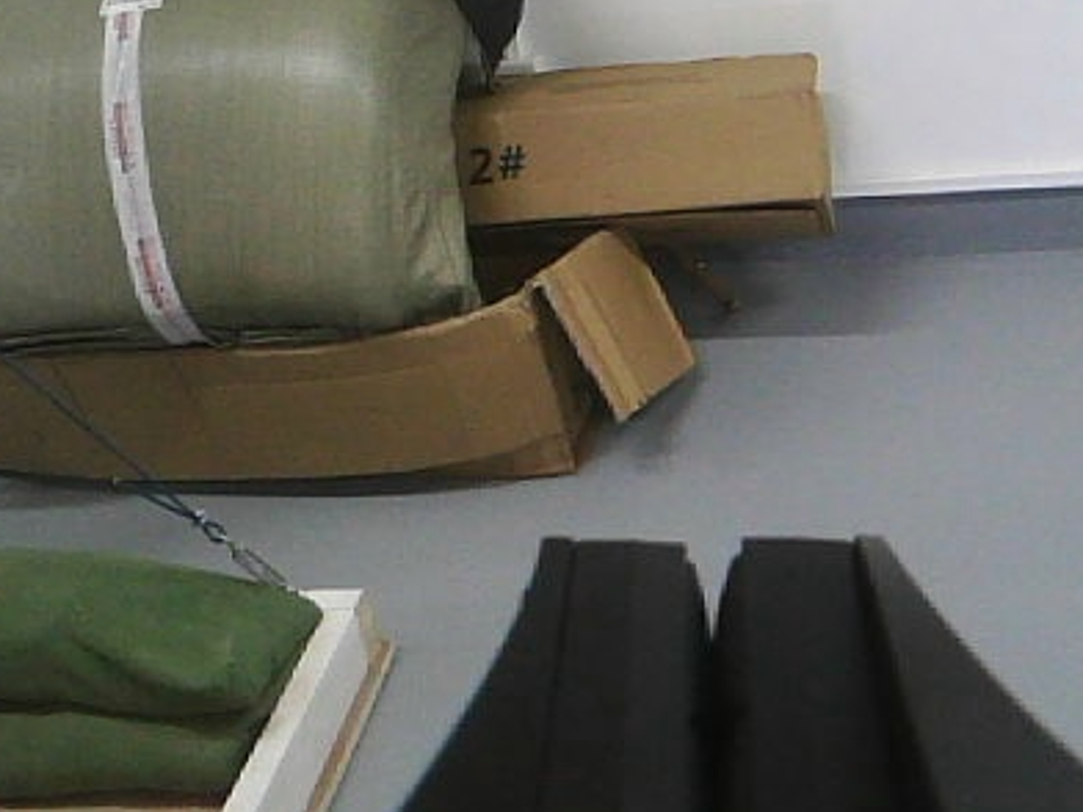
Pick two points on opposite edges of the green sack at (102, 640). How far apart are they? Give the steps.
Actual size ~ 15.3 cm
Endpoints: (98, 711), (107, 554)
Size in the image = sqrt((107 - 98)**2 + (711 - 554)**2) = 157 px
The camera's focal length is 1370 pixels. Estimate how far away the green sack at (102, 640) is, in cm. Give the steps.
Distance = focal length * actual size / size in the image = 1370 * 15.3 / 157 = 133.5 cm
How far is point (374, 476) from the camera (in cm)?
178.6
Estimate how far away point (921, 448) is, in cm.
169.7
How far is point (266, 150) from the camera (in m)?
1.55
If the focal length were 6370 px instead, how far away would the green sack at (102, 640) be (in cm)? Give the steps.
Distance = focal length * actual size / size in the image = 6370 * 15.3 / 157 = 620.8 cm
